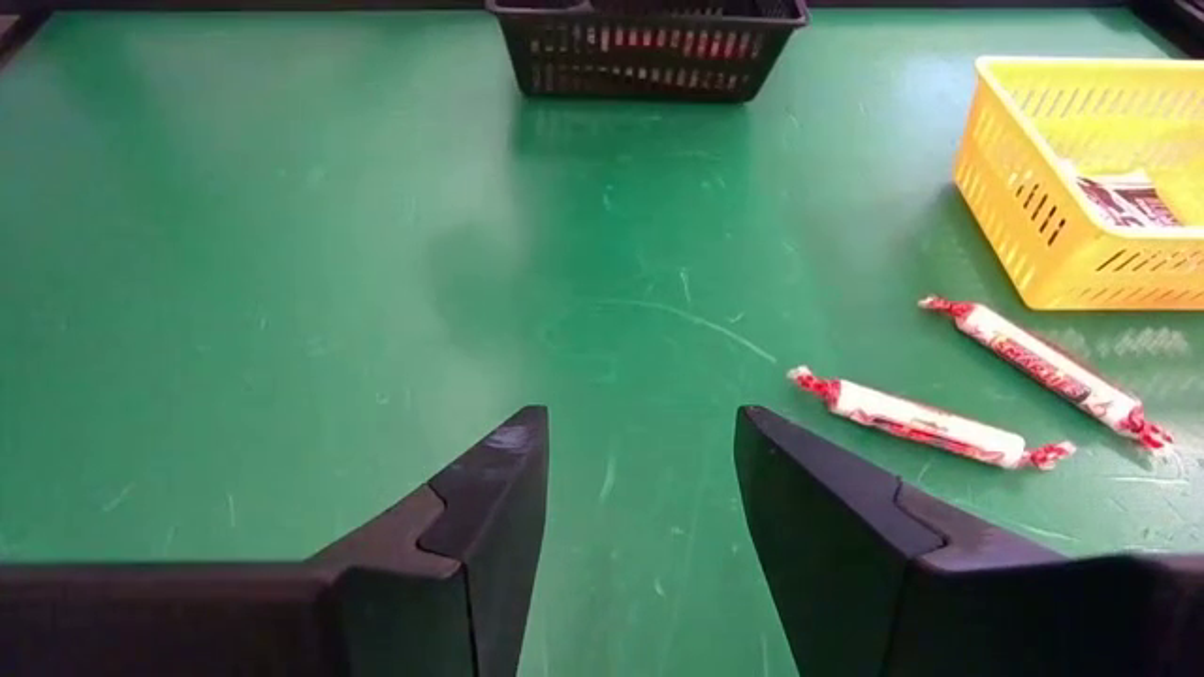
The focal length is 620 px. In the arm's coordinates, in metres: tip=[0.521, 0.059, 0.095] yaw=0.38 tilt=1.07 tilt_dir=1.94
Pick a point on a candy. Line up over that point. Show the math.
Candy: pixel (909, 420)
Spot straight below the gripper: (629, 609)
Error right in the image ≈ 0.098 m
Error up in the image ≈ 0.059 m
Image right, in the arm's axes = (cos(yaw), sin(yaw)) = (cos(0.38), sin(0.38)) = (0.929, 0.371)
Image up, in the arm's axes = (-sin(yaw), cos(yaw)) = (-0.371, 0.929)
Move = error right × image right + error up × image up = 0.098 × (0.929, 0.371) + 0.059 × (-0.371, 0.929) = (0.069, 0.091) m
Goal = tip + move = (0.521, 0.059) + (0.069, 0.091) = (0.590, 0.150) m
Distance to move = √(0.069² + 0.091²) = 0.114 m
Lined up already (within 0.02 m)? 0.114 ≥ 0.02, so no
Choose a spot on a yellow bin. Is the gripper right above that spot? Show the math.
Yellow bin: pixel (1088, 115)
Spot straight below the gripper: (629, 609)
Error right in the image ≈ 0.221 m
Error up in the image ≈ 0.210 m
Image right, in the arm's axes = (cos(yaw), sin(yaw)) = (cos(0.38), sin(0.38)) = (0.929, 0.371)
Image up, in the arm's axes = (-sin(yaw), cos(yaw)) = (-0.371, 0.929)
Move = error right × image right + error up × image up = 0.221 × (0.929, 0.371) + 0.210 × (-0.371, 0.929) = (0.127, 0.277) m
Goal = tip + move = (0.521, 0.059) + (0.127, 0.277) = (0.648, 0.336) m
Distance to move = √(0.127² + 0.277²) = 0.305 m
Lined up (within 0.02 m)? 0.305 ≥ 0.02, so no
